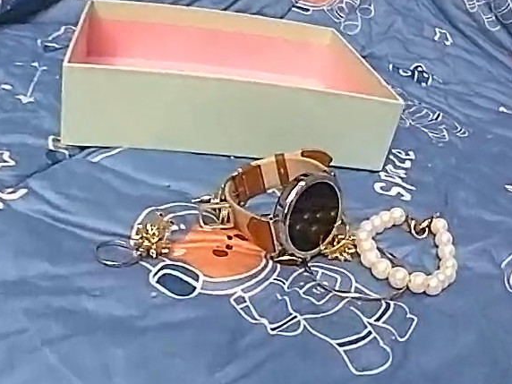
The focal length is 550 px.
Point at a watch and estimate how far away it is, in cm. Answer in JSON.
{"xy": [306, 213], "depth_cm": 25.1}
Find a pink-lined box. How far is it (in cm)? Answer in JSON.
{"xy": [152, 75], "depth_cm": 28.3}
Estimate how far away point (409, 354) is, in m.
0.214
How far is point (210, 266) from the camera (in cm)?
23.9
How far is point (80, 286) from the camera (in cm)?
21.0
